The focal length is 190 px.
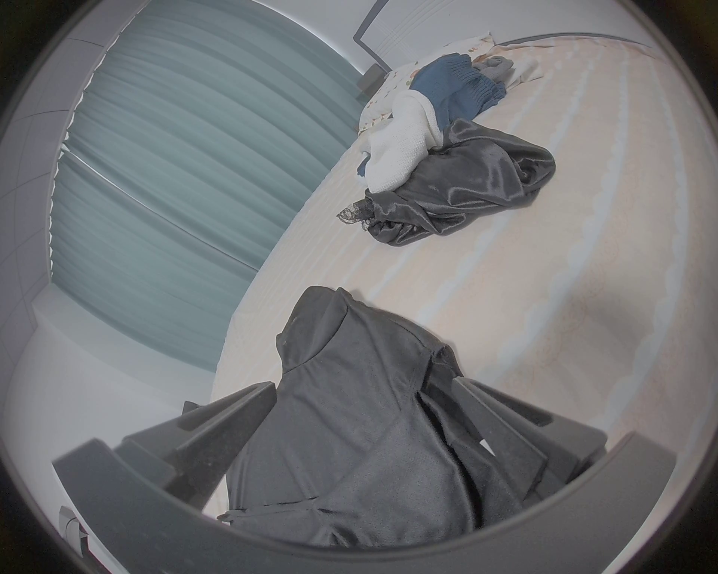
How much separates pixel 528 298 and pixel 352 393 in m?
0.180

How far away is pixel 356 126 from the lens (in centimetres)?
115.8

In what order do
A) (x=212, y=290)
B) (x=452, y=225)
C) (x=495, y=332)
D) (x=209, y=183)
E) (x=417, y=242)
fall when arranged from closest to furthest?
(x=495, y=332)
(x=452, y=225)
(x=417, y=242)
(x=209, y=183)
(x=212, y=290)

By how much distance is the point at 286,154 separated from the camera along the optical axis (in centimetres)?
109.6

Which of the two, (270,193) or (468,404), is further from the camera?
(270,193)

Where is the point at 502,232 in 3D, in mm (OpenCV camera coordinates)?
(130, -49, 148)

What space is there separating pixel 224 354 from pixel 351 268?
1.105 m

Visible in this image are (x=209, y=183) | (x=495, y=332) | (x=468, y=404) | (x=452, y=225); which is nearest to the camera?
(x=468, y=404)

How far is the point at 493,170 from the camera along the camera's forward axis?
14.0 cm

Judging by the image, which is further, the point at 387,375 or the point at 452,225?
the point at 452,225

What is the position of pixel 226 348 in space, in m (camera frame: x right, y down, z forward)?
(-0.781, 0.363, 0.986)

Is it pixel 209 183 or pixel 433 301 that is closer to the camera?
pixel 433 301

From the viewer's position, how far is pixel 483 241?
16.0 centimetres

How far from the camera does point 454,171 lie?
16.9cm

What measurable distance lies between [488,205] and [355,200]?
347 millimetres

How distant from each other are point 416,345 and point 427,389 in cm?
3.7

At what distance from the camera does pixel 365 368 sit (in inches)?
7.46

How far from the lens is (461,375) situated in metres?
0.124

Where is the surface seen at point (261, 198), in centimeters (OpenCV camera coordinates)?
(-68.2, -61.8, 120.6)

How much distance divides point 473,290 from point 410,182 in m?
0.158

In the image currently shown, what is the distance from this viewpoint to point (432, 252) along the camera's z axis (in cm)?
20.3

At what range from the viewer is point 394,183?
235mm

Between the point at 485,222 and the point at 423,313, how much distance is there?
4.32 inches
